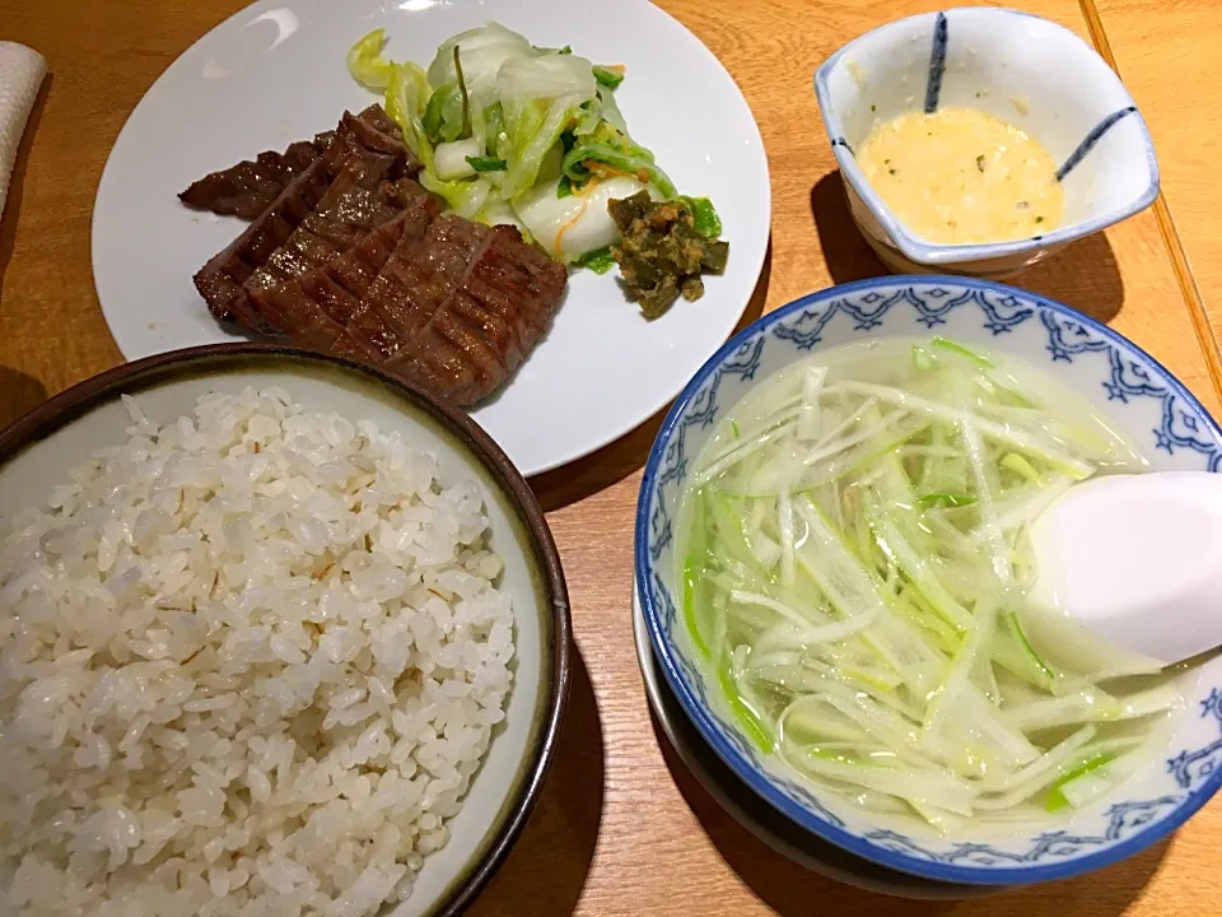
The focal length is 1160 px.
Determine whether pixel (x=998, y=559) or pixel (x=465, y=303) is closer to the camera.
pixel (x=998, y=559)
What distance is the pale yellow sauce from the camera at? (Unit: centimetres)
34.3 cm
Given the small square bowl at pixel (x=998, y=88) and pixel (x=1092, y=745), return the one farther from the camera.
the small square bowl at pixel (x=998, y=88)
